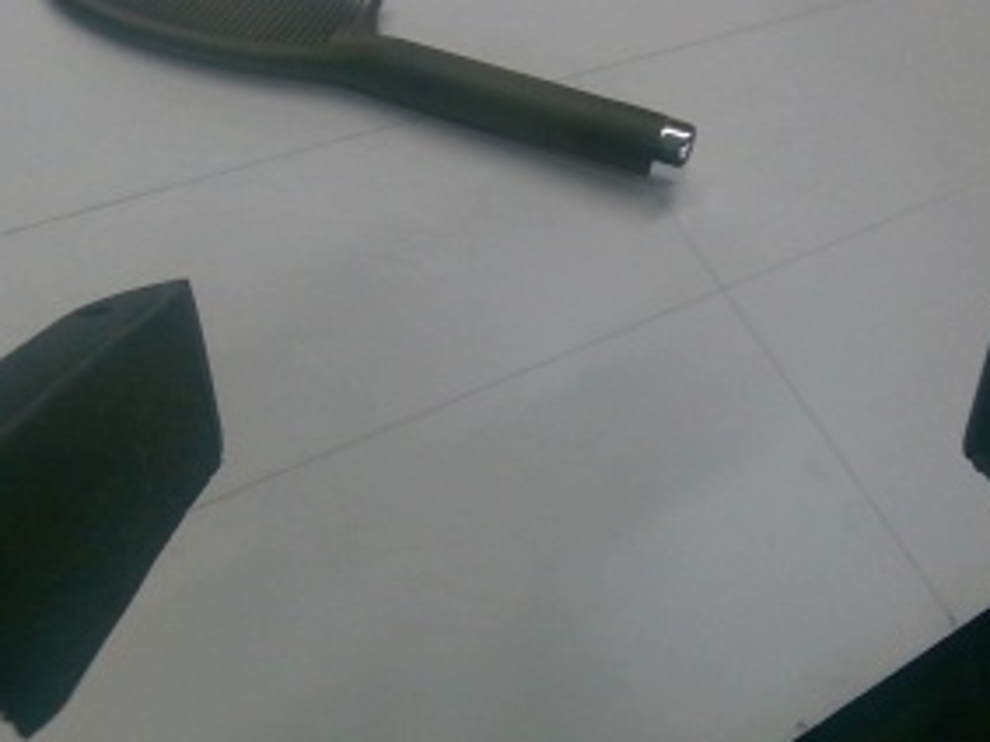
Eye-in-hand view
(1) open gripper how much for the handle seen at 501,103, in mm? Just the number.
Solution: 18
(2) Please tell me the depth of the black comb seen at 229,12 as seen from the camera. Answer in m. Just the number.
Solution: 0.240
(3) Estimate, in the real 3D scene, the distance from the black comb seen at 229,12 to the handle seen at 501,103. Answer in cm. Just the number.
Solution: 9.4
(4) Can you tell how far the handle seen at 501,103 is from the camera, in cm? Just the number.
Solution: 22.9
